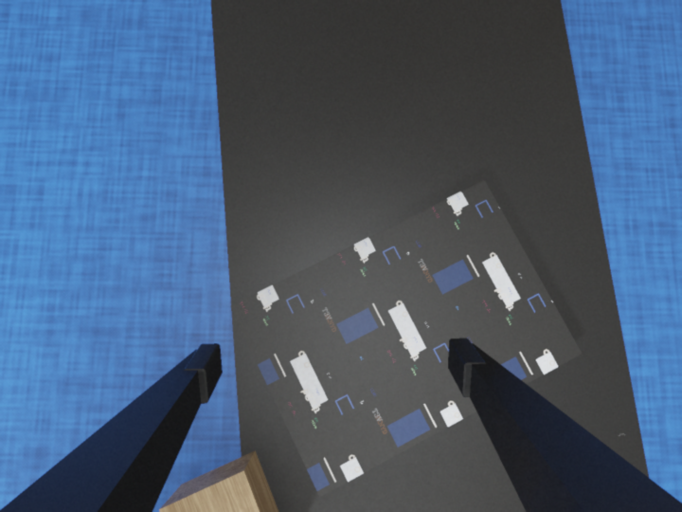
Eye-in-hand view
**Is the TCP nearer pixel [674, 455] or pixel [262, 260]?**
Pixel [262, 260].

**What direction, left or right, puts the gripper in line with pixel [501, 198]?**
Right.

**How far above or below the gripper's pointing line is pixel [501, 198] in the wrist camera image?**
Up 1.6in.

